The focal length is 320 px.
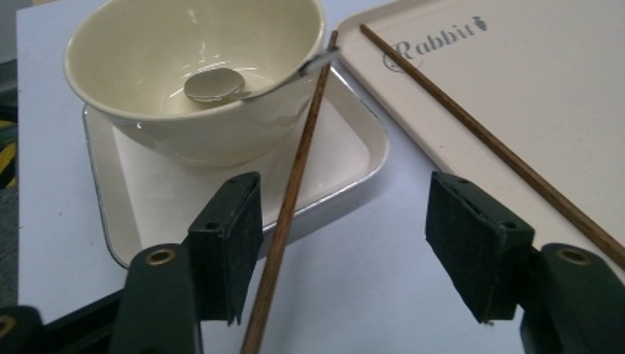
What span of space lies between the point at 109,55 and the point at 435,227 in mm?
178

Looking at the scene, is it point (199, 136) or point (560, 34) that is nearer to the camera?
point (199, 136)

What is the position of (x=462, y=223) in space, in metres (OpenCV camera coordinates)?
(0.038, 0.012, 0.082)

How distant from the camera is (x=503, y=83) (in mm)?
218

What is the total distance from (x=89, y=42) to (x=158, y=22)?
0.043 metres

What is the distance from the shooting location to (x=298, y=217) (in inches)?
6.65

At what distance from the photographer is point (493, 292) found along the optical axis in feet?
0.235

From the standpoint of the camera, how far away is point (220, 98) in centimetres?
18.6

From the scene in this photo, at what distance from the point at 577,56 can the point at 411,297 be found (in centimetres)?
22.1

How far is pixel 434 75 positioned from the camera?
0.224 m

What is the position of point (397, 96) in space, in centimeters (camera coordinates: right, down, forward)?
(5.6, -5.4, 21.3)

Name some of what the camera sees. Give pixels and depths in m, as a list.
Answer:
- bowl (192, 67): 0.205 m

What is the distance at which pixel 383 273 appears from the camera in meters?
0.151

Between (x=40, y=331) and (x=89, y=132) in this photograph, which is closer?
(x=40, y=331)

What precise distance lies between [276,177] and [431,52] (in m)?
0.154

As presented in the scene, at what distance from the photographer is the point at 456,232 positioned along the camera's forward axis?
8.5 cm

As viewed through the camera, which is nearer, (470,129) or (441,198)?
(441,198)

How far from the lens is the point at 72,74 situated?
0.445 feet
